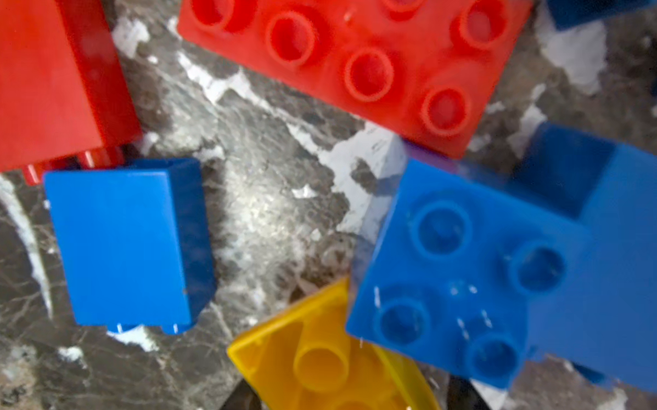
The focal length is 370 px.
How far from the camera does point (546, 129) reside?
83 mm

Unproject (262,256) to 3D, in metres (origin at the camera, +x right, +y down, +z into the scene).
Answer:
(-0.018, 0.013, 0.107)

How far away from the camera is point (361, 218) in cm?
10.1

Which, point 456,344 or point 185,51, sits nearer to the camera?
point 456,344

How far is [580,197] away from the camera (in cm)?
6.4

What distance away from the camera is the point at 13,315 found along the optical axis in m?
0.12

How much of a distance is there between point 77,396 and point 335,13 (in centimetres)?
13.9

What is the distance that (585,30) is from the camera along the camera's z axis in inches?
3.23

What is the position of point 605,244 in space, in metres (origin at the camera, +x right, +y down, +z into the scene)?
(0.049, 0.006, 0.063)

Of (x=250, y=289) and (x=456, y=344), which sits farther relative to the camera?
(x=250, y=289)

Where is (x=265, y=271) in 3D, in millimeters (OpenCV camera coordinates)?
(-18, 18, 109)

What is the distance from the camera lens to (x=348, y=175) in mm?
98

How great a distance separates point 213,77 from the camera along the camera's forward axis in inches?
3.75

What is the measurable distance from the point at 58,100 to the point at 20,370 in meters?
0.09

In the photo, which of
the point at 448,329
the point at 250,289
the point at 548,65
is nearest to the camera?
the point at 448,329

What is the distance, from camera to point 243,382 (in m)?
0.09

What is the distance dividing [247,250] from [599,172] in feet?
0.28

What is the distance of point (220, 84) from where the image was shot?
0.10m

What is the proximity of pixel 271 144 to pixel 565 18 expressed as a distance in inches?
2.93

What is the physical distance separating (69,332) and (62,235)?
0.04m

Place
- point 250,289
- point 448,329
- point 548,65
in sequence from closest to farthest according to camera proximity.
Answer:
point 448,329 → point 548,65 → point 250,289

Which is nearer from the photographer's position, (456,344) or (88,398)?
(456,344)
